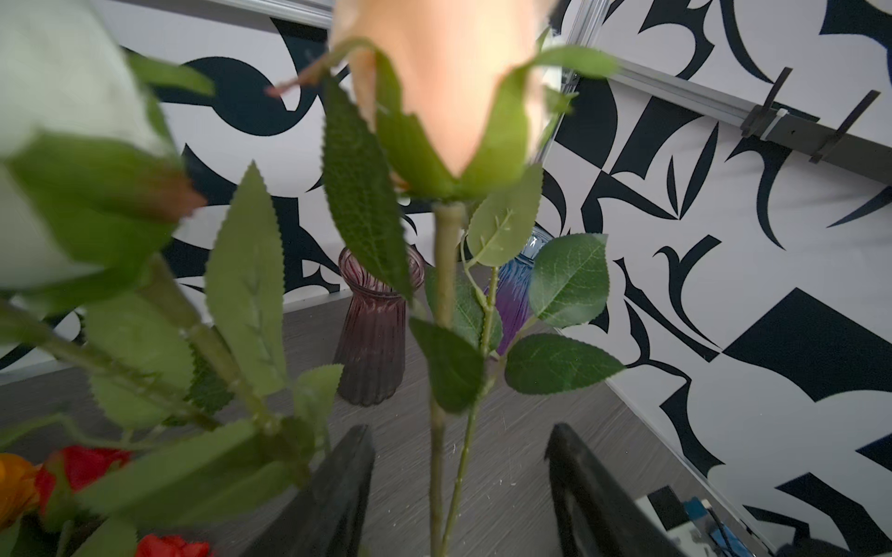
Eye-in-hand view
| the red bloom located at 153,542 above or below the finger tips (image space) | below |
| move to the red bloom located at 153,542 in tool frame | 9.7 inches to the left; 8.4 inches down; 2.9 inches forward |
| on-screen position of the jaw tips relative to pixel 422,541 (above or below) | above |
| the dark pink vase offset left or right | 4.2 inches to the left |
